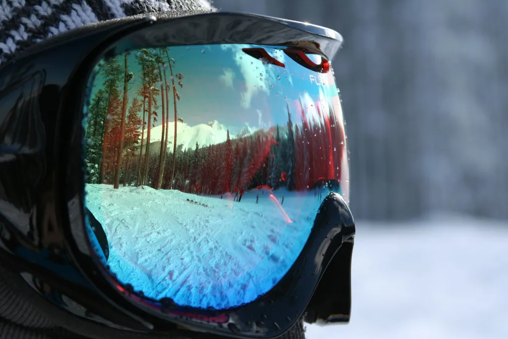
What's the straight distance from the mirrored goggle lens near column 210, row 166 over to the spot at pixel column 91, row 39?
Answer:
6.9 cm
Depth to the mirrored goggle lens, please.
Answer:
28.4 cm
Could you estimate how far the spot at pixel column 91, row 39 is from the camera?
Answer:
24.6 cm
